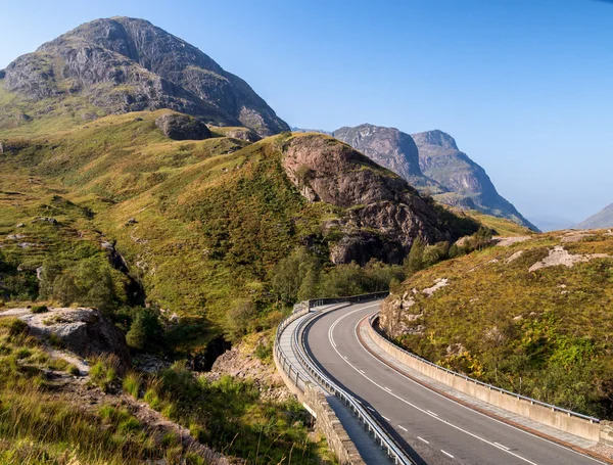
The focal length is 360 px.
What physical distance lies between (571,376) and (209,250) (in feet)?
220

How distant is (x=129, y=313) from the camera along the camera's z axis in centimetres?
5484

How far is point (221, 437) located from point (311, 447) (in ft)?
18.1

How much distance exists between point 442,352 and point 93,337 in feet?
99.5

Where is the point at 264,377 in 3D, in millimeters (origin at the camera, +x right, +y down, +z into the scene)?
(-3858, 13201, 32500)

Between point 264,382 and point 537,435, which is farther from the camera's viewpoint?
point 264,382

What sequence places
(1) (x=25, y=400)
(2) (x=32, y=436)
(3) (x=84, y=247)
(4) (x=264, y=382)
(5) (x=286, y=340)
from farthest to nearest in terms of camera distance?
(3) (x=84, y=247) → (5) (x=286, y=340) → (4) (x=264, y=382) → (1) (x=25, y=400) → (2) (x=32, y=436)

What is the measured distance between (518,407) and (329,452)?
13.7m

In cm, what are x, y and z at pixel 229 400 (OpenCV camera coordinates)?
(-396, 861, 1834)

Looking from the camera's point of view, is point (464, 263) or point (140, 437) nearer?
point (140, 437)

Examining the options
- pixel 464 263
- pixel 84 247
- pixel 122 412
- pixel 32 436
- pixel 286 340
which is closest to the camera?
pixel 32 436

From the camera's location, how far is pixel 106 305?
53.5 metres

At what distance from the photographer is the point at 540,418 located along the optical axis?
19562mm

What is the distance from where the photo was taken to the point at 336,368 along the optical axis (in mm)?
30828

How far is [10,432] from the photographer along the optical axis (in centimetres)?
509

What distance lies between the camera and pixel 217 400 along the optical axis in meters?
15.2

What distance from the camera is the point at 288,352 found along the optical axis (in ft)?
112

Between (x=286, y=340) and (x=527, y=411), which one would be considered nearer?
(x=527, y=411)

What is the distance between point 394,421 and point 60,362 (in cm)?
1688

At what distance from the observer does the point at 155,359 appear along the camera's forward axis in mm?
47656

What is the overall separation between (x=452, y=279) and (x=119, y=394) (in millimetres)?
43492

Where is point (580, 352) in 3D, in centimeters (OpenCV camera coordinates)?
(2066, 900, 2691)

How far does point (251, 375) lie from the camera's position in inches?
1366
